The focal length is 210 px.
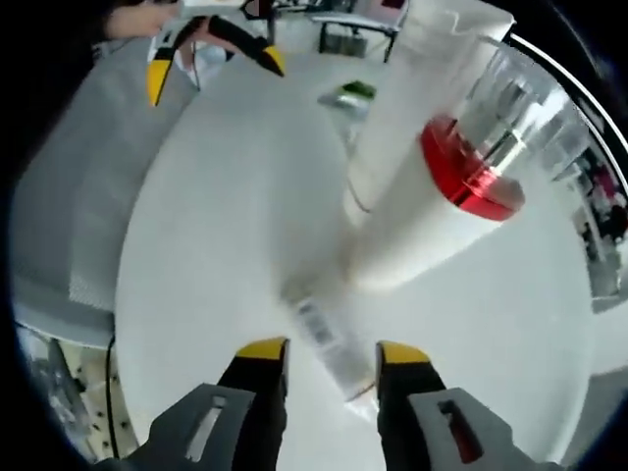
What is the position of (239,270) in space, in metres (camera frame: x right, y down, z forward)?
(-0.068, 0.020, 0.153)

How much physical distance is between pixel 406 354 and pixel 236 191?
187 millimetres

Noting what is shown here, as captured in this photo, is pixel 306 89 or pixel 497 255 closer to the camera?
pixel 497 255

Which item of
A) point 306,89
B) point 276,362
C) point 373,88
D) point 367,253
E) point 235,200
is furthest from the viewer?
point 373,88

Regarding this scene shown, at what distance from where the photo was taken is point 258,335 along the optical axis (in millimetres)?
137

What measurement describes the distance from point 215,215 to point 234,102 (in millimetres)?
215

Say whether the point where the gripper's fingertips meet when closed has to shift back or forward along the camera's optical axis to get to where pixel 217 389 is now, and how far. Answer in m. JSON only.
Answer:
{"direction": "back", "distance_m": 0.075}

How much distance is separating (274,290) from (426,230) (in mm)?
118

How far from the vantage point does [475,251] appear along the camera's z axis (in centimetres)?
19.3

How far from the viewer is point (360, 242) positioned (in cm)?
13.5

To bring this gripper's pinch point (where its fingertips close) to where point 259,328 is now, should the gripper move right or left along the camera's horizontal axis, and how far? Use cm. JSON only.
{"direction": "left", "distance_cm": 6.1}

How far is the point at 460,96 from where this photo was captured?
0.171ft

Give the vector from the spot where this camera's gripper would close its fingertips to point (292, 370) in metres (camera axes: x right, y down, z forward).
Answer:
(-0.036, 0.035, 0.002)

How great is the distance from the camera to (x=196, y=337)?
0.416ft

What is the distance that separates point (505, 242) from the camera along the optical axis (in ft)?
0.686

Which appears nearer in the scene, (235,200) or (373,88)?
(235,200)

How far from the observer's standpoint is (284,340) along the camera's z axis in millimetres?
99

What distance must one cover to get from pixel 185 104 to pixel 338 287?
1.303 feet

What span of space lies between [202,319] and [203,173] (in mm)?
148

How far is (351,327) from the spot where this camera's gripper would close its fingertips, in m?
0.022

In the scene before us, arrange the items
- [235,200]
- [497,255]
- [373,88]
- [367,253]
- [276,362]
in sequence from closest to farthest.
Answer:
[276,362], [367,253], [235,200], [497,255], [373,88]

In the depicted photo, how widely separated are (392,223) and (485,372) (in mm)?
206

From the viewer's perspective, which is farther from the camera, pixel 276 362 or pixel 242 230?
pixel 242 230

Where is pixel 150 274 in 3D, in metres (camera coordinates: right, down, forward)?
(-0.160, 0.026, 0.137)

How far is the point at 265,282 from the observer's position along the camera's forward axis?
0.152m

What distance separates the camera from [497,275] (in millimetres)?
186

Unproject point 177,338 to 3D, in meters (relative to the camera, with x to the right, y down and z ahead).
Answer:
(-0.120, 0.074, 0.122)
